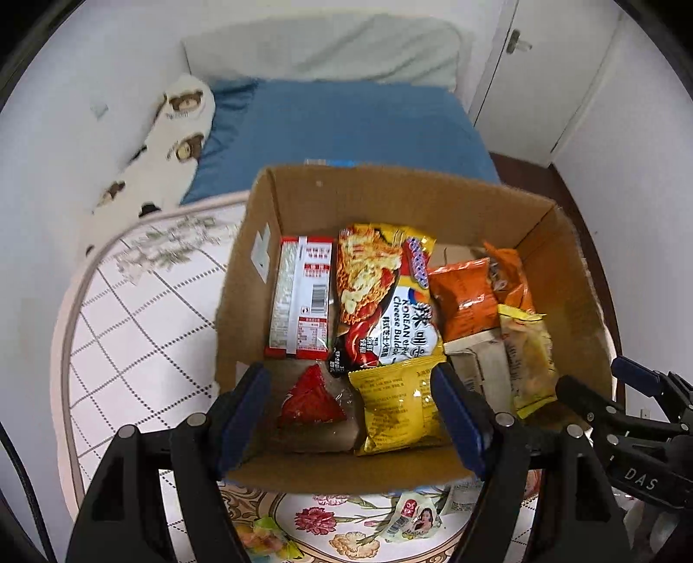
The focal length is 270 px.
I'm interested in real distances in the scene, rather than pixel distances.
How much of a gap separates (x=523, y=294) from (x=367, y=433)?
230 millimetres

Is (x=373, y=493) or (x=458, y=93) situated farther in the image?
(x=458, y=93)

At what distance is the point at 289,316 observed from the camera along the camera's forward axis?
26.5 centimetres

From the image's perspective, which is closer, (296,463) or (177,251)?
(296,463)

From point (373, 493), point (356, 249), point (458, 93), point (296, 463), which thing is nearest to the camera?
point (373, 493)

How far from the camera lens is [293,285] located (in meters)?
0.279

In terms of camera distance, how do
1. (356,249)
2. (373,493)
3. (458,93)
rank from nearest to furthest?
(373,493) → (356,249) → (458,93)

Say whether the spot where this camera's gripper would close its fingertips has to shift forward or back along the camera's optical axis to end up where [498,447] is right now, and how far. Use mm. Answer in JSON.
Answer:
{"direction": "back", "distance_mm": 70}

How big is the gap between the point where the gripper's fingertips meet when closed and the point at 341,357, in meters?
0.113

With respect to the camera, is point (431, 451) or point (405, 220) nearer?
point (431, 451)

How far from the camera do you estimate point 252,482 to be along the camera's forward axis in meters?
0.125

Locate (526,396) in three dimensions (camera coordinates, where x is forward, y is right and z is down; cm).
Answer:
(20.4, 17.4, 10.1)

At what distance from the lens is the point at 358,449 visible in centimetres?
22.1

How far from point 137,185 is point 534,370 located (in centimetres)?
118.9

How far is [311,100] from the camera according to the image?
100.3cm

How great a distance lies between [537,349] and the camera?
21.3 cm

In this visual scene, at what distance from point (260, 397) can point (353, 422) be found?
0.164 metres

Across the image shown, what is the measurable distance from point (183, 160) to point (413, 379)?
109.9 cm

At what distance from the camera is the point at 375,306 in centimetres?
24.7

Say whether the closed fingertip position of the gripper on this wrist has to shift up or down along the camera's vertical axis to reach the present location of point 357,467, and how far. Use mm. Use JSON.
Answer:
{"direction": "down", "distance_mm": 98}

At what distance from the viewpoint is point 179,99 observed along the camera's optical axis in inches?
31.32

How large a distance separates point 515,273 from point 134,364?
44.0 centimetres

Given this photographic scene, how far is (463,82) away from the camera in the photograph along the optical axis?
3.700ft

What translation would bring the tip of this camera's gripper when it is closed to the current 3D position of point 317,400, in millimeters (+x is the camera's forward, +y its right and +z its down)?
(84, -27, 56)

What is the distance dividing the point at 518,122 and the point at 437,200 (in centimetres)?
195.5

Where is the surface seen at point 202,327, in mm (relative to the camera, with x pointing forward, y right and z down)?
(242, -150, 34)

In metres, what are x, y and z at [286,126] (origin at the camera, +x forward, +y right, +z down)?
(0.923, -0.257, -0.697)
